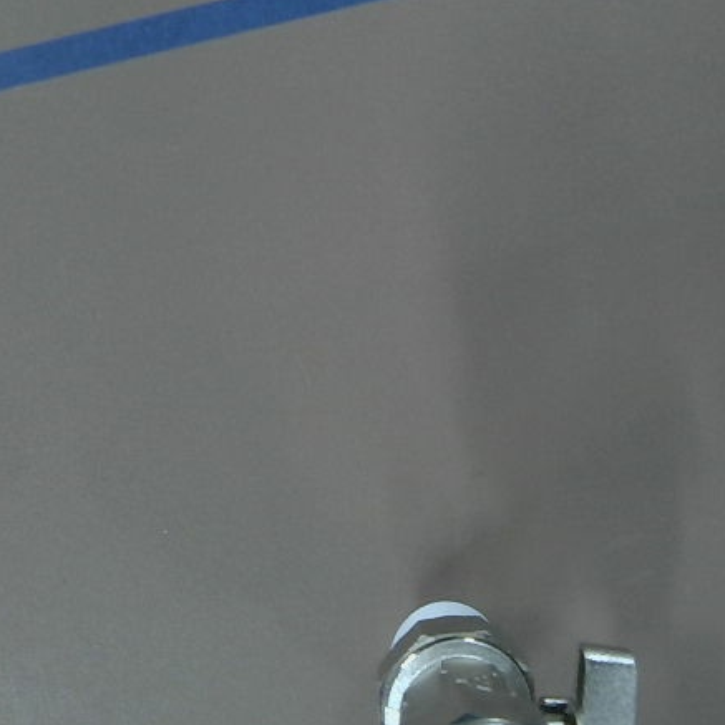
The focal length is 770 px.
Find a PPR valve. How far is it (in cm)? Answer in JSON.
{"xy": [458, 700], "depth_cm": 17.1}
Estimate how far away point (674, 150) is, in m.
0.227
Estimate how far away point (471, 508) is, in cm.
23.3
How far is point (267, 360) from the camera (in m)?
0.226
